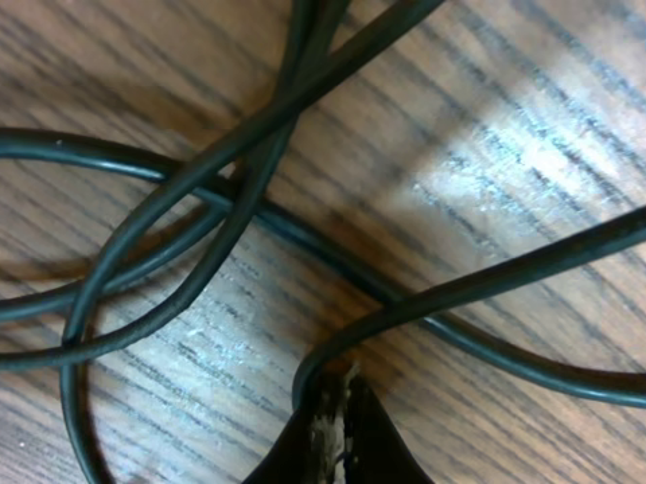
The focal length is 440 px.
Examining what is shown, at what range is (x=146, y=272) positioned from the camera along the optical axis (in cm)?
8.7

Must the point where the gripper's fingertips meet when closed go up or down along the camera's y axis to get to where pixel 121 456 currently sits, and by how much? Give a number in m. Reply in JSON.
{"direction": "down", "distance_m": 0.019}

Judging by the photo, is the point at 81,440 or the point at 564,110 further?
the point at 81,440

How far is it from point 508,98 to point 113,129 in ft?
0.231

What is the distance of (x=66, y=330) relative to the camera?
9.1 centimetres

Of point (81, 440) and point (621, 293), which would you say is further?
point (81, 440)

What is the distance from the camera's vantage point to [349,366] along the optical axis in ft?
0.306

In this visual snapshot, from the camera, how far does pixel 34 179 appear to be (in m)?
0.086

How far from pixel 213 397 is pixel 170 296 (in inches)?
1.10

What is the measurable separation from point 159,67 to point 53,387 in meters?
0.077

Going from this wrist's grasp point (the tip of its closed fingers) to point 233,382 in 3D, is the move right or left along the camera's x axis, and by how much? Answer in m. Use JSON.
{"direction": "left", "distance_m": 0.024}

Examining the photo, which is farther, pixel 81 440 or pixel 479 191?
pixel 81 440

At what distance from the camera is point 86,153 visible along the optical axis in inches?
3.06

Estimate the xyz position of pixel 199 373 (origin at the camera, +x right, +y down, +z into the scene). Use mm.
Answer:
(-27, 29, 98)

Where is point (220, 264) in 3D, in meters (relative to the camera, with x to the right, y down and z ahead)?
(-0.019, 0.004, 0.083)

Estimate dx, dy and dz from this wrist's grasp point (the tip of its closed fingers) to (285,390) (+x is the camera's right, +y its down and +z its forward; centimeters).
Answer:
(-1.2, -0.1, 0.3)

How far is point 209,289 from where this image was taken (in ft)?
0.298

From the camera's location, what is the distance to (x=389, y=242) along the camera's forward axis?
3.29 inches

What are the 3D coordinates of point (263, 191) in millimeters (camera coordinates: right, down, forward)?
(-11, -9, 79)

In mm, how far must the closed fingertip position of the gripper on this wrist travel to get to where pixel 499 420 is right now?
37

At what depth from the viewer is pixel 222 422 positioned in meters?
0.102

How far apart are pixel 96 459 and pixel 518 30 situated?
131mm

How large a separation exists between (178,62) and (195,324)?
52 millimetres

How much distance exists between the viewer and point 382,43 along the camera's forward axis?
6.9 centimetres
